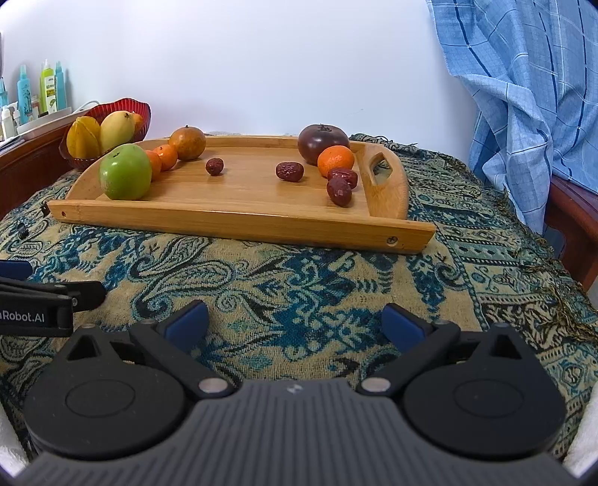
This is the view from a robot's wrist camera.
Which is nearest the camera out of the spot at pixel 205,45 and the wooden tray at 239,221? Use a full sentence.
Between the spot at pixel 205,45 and the wooden tray at 239,221, the lens is nearest to the wooden tray at 239,221.
Which is closer: the spot at pixel 307,92, the spot at pixel 341,172? Use a full sentence.
Of the spot at pixel 307,92 and the spot at pixel 341,172, nearest the camera position is the spot at pixel 341,172.
What's the depth to the spot at pixel 206,72 (m)? Roughly is fine. Use a full sentence.
The estimated depth of the spot at pixel 206,72 from the camera is 0.57 m.
Which is closest to the camera between the spot at pixel 490,100 and the spot at pixel 220,245? Use a full sentence.
Of the spot at pixel 220,245 and the spot at pixel 490,100, the one nearer the lens is the spot at pixel 220,245.
Tell me how far into the scene the spot at pixel 444,67 sits, measured from the camera. I need it in m. Roughly is fine. Use a full sentence.
The camera sees the spot at pixel 444,67 at a depth of 0.50 m.
